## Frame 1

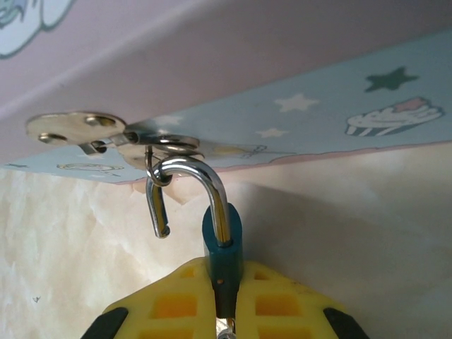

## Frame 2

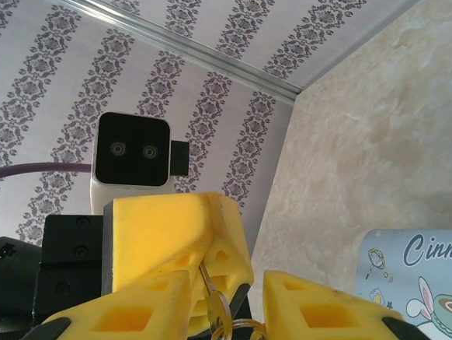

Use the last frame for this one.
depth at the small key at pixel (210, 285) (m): 0.100
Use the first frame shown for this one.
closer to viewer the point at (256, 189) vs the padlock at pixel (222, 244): padlock at pixel (222, 244)
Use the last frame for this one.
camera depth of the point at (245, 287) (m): 0.115
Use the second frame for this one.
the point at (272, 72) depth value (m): 0.804
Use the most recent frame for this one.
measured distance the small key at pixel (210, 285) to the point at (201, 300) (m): 0.016
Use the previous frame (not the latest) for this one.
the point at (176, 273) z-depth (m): 0.081
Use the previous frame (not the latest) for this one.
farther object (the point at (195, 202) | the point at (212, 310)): point at (195, 202)
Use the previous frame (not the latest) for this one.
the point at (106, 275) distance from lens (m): 0.141
